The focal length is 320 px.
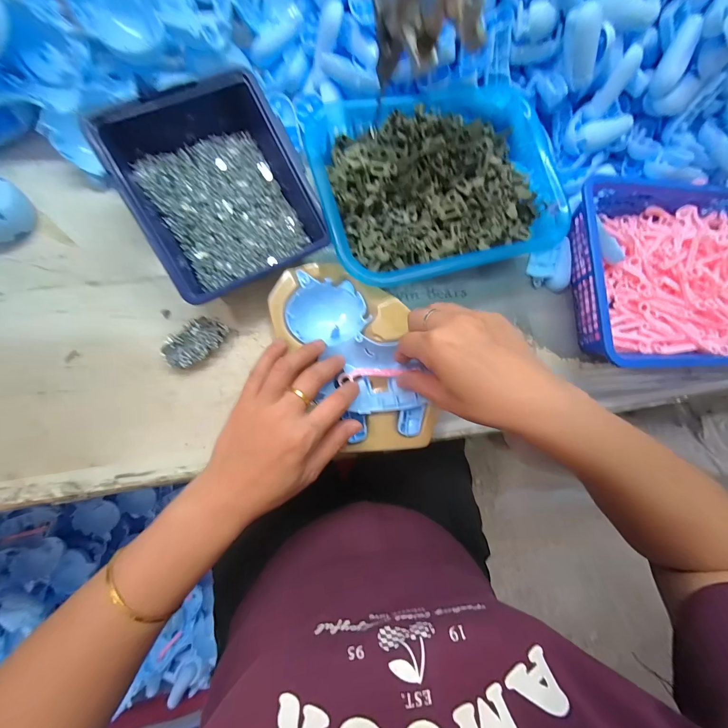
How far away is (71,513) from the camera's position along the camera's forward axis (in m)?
0.586

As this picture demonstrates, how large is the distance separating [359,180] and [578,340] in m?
0.314

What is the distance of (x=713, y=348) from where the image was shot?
364mm

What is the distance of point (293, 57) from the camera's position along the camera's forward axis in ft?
1.136

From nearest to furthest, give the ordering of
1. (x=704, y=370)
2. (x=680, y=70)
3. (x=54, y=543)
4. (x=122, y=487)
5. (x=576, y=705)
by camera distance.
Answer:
1. (x=576, y=705)
2. (x=122, y=487)
3. (x=680, y=70)
4. (x=704, y=370)
5. (x=54, y=543)

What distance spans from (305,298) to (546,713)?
307 mm

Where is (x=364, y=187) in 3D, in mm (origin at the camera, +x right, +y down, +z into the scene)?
(0, -173, 319)

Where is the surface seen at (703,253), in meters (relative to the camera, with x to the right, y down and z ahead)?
(0.394, -0.128, 0.377)

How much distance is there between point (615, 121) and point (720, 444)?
885mm

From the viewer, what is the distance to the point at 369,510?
40.6cm

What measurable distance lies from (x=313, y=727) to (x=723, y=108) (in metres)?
0.671

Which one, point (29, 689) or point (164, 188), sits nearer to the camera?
point (29, 689)

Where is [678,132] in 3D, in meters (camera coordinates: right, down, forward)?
(0.366, -0.269, 0.376)

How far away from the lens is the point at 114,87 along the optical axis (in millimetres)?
299

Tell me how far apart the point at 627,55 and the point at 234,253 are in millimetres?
462

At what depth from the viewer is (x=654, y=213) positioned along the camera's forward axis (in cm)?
40.0

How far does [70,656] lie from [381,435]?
257mm

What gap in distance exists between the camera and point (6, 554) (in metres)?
0.573

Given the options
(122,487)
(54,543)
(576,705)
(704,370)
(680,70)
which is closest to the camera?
(576,705)

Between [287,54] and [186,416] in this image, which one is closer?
[186,416]

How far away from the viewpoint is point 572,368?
0.390 metres

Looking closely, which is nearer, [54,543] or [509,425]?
[509,425]

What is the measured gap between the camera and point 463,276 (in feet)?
1.268
